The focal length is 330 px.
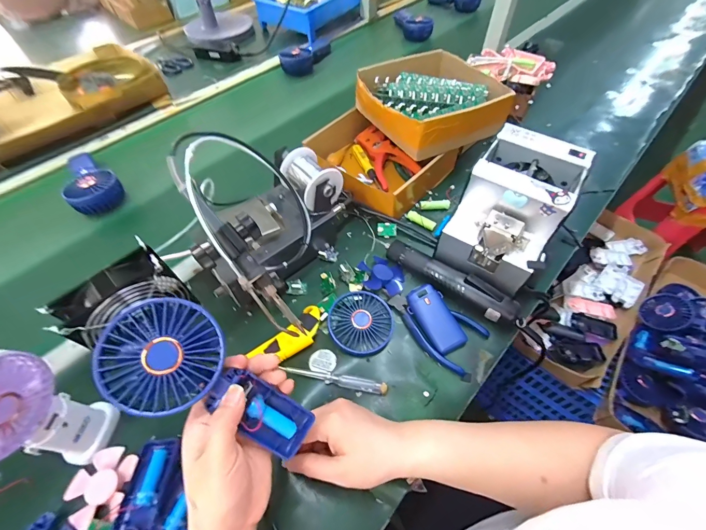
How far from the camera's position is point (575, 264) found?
85.1 cm

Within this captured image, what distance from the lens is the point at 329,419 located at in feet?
1.074

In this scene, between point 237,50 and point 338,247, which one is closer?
point 338,247

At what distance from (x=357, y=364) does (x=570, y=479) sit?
0.797 ft

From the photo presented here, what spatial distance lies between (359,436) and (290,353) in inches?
5.50

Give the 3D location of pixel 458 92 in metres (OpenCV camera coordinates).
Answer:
(0.175, -0.285, 0.549)

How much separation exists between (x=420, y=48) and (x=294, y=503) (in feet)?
3.779

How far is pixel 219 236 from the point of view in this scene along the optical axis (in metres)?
0.313

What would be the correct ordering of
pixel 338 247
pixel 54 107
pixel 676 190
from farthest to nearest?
pixel 676 190, pixel 54 107, pixel 338 247

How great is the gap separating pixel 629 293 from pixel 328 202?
31.30 inches

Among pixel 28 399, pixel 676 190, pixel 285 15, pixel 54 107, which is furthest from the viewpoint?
pixel 676 190

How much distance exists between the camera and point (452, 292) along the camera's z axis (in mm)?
463

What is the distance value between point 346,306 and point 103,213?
46.3 centimetres

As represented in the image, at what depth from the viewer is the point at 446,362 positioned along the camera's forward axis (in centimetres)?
41.9

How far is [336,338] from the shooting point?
42.6 cm

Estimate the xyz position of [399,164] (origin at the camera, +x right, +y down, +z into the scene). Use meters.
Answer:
(0.087, -0.190, 0.624)

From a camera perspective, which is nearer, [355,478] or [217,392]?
[217,392]

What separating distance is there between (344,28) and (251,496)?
3.991ft

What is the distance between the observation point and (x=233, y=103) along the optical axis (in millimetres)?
862

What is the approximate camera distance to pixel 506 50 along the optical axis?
707 millimetres

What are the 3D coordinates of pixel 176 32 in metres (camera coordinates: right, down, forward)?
(-0.527, -0.694, 0.989)

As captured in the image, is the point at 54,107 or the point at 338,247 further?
the point at 54,107

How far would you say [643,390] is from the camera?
2.157ft
